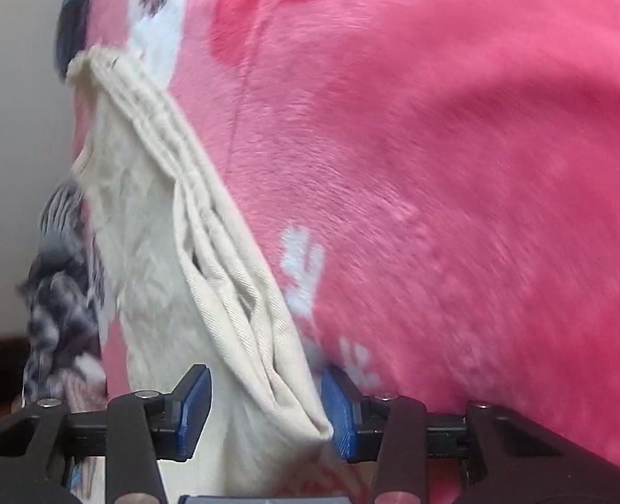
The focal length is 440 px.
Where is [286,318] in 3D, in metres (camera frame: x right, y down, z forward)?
(-0.008, 0.022, 0.147)

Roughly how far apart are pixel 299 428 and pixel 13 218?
2041 millimetres

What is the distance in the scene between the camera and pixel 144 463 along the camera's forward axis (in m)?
0.065

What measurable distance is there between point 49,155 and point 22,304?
2.714ft

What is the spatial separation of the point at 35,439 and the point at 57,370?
699 millimetres

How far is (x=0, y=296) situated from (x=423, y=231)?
2321mm

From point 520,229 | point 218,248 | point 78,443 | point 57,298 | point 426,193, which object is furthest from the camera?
point 57,298

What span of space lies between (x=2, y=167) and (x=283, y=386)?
1933 mm

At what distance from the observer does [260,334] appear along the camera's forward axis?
5.70 inches

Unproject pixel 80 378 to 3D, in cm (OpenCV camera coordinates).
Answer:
(-38.2, 21.2, 65.8)

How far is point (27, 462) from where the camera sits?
5.7 cm

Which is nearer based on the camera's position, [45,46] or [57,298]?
[57,298]

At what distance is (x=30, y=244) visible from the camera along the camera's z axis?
5.867ft

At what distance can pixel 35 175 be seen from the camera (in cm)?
163.7

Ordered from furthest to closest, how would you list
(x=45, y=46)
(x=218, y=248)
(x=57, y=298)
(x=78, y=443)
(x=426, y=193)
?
1. (x=45, y=46)
2. (x=57, y=298)
3. (x=218, y=248)
4. (x=426, y=193)
5. (x=78, y=443)

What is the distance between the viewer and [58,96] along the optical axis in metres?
1.521

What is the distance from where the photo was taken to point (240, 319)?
0.149 m

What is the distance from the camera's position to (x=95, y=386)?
0.659 m

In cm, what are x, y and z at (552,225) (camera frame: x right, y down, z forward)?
(6.3, -0.7, 10.5)

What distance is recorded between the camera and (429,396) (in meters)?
0.127

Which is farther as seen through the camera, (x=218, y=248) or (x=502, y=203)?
(x=218, y=248)

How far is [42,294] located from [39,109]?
1.230 metres

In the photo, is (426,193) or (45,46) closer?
(426,193)
